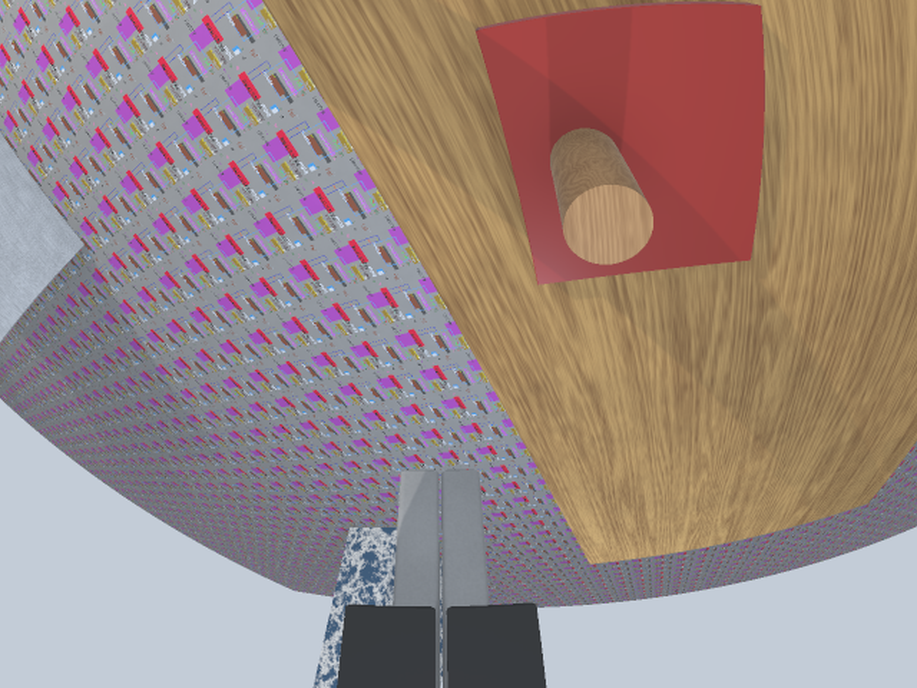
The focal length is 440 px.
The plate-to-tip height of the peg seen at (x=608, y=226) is 7 cm.
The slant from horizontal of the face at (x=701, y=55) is 0 degrees.
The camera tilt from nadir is 47 degrees.
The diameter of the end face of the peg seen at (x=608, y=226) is 4 cm.
